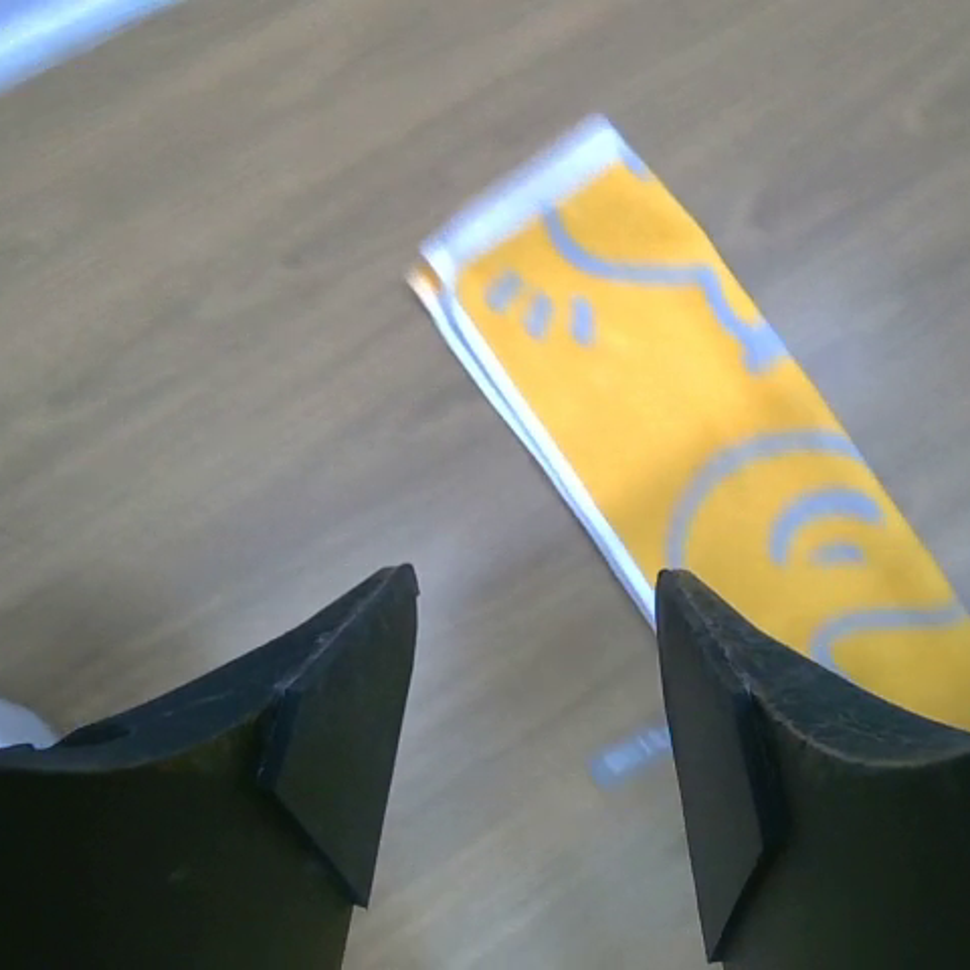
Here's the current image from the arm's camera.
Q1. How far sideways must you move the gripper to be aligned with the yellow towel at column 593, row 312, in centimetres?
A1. About 1.9cm to the right, I think.

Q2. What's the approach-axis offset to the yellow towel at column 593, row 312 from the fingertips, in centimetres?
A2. Looks like 21.1cm.

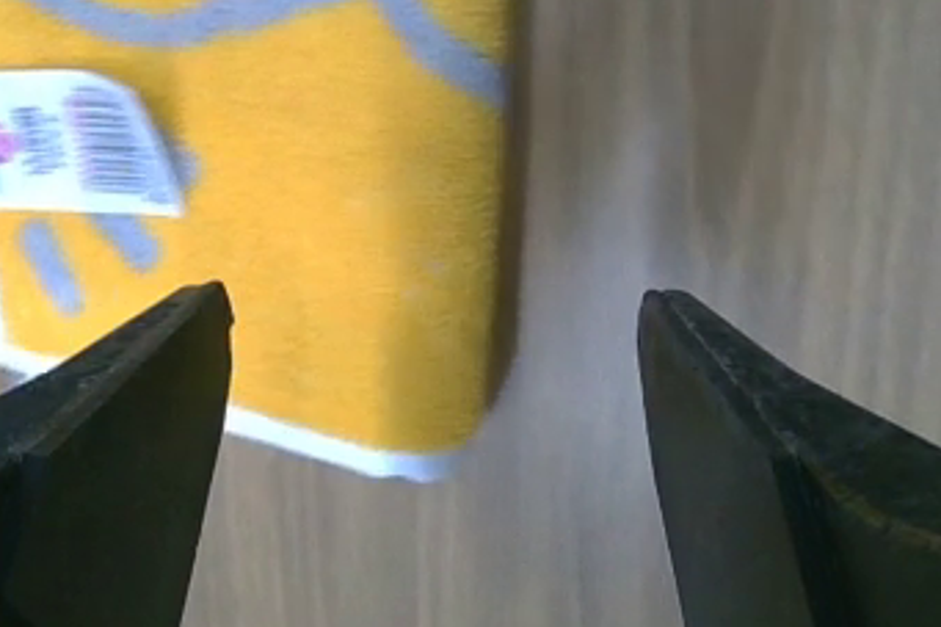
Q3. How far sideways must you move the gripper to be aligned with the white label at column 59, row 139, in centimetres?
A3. About 7.8cm to the left, I think.

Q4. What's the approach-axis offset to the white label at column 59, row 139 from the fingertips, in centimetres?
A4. Looks like 6.4cm.

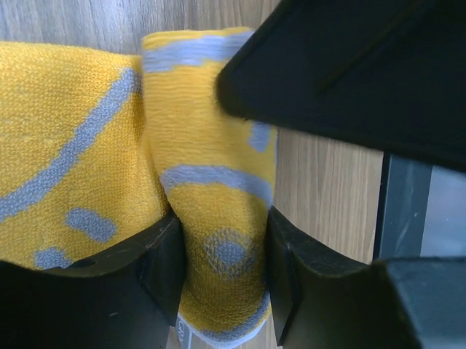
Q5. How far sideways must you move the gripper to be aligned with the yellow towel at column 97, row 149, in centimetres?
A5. About 5.1cm to the left, I think.

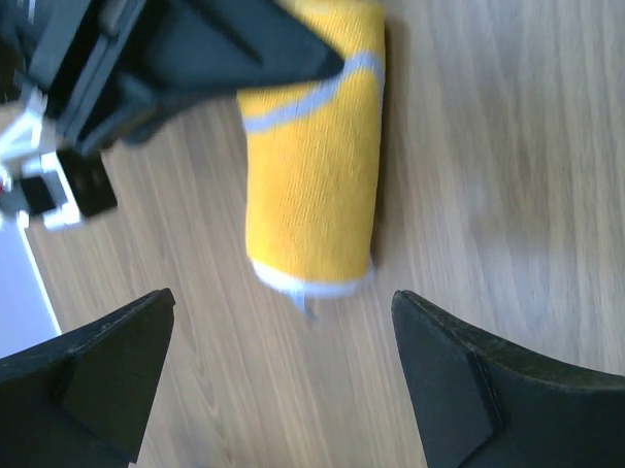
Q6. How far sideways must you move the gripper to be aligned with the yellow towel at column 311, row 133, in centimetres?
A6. About 1.2cm to the right, I think.

